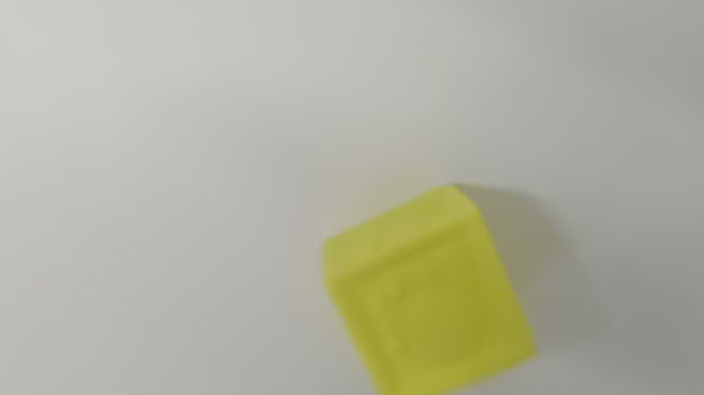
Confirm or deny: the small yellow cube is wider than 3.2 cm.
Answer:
Yes
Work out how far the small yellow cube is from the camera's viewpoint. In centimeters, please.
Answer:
28.4 cm
